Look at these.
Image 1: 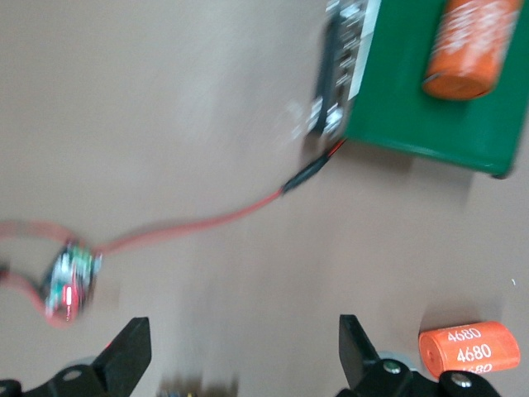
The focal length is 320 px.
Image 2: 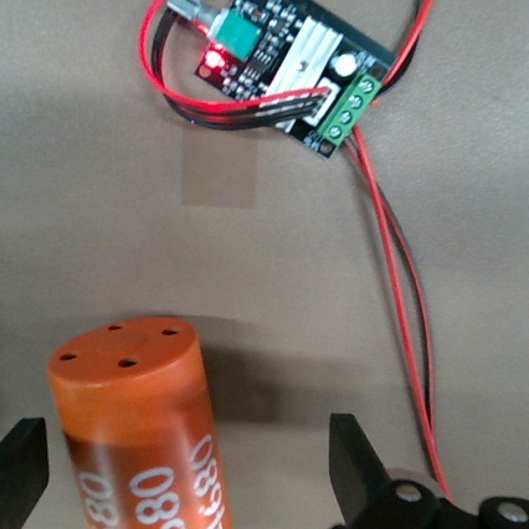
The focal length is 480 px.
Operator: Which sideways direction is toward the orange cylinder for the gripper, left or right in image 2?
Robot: Left
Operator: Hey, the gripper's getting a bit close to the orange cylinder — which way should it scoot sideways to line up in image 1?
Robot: Right
